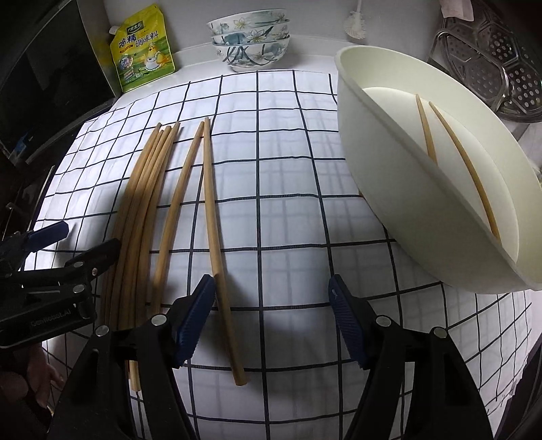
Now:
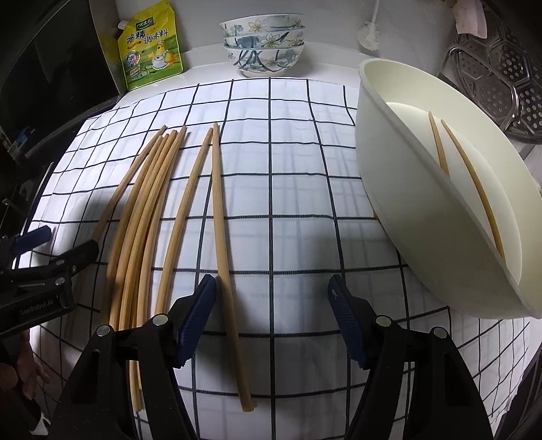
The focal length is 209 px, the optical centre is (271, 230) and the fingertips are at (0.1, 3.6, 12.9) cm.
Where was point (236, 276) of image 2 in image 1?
[226, 253]
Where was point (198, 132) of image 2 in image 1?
[190, 127]
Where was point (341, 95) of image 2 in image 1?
[327, 84]
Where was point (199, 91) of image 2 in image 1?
[191, 88]
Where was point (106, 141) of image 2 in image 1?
[105, 142]
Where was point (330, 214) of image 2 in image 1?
[315, 193]
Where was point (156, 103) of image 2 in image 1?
[150, 102]
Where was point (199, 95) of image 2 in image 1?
[190, 92]
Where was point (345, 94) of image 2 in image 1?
[331, 82]
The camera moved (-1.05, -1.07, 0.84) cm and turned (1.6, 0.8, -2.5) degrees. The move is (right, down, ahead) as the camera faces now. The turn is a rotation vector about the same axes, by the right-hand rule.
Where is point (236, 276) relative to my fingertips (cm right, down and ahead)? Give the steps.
In image 1: (226, 253)
Lens distortion: small
With the camera's turn undone = (226, 253) rotated by (-1.6, -0.8, 2.5) degrees = (222, 257)
Disparity in y = 257 − 276 = -19 px
Pixels from centre = 257 − 230 = 27 px
Depth = (focal length × move down − pixels from centre × move ahead) / disparity = (209 × (-1.07) − 27 × 0.84) / (-19) = (-223.63 − 22.68) / (-19) = -246.31 / (-19) = 13.0 cm
Right of the camera = (x − centre x) × depth / focal length = (236 − 271) × 13.0 / 209 = -2.2 cm
Down from the camera = (y − centre y) × depth / focal length = (276 − 230) × 13.0 / 209 = 2.9 cm
Offset = (right, down, depth) − fingertips = (-2.2, 2.9, 13.0) − (0.1, 3.6, 12.9) = (-2.3, -0.7, 0.1) cm
Between the fingers? maybe
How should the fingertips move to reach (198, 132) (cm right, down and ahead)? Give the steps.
In image 1: (190, 127)
Lens distortion: too large to triangulate
Estimated depth ≈ 18.5 cm
Right of the camera ≈ -7.5 cm
Down from the camera ≈ -9.9 cm
Offset = (right, down, depth) − fingertips = (-7.5, -9.9, 18.5) − (0.1, 3.6, 12.9) = (-7.6, -13.5, 5.6) cm
Between the fingers? no
